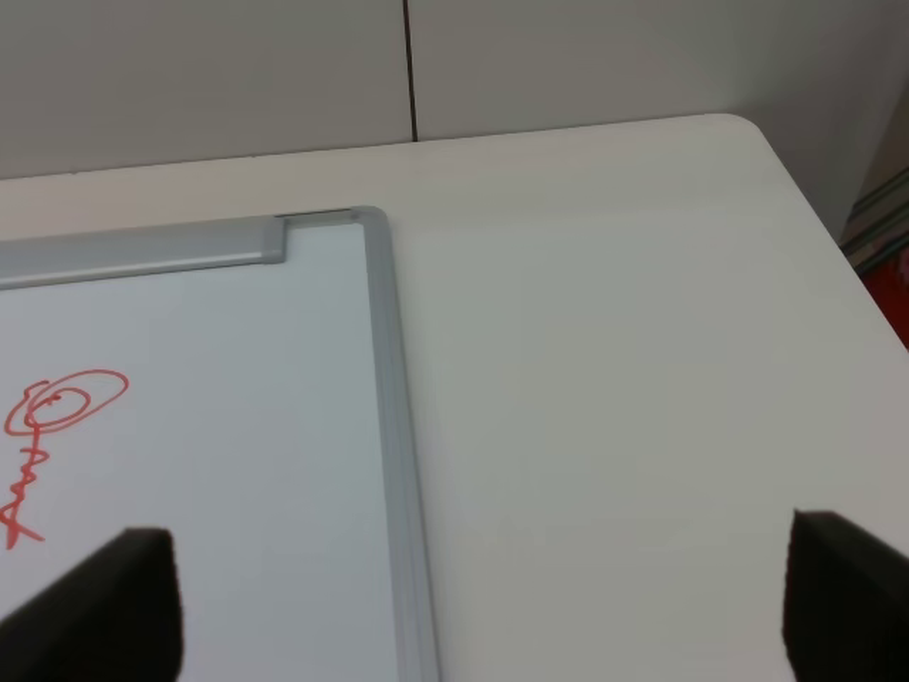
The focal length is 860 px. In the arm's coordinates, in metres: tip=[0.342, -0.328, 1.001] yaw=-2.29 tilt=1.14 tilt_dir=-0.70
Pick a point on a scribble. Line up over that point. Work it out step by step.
Scribble: at (56, 425)
Where the gripper would land: below the image
Gap right in the image ≈ -0.220 m
Gap up in the image ≈ 0.230 m
Image right, in the arm's axes = (cos(yaw), sin(yaw)) = (cos(-2.29), sin(-2.29)) = (-0.659, -0.752)
Image up, in the arm's axes = (-sin(yaw), cos(yaw)) = (0.752, -0.659)
Move = gap right × image right + gap up × image up = -0.220 × (-0.659, -0.752) + 0.230 × (0.752, -0.659) = (0.318, 0.014) m
Goal = tip + move = (0.342, -0.328) + (0.318, 0.014) = (0.660, -0.314) m
Distance to move = √(0.318² + 0.014²) = 0.318 m
Lined up before the move (within 0.02 m)? 0.318 ≥ 0.02, so no
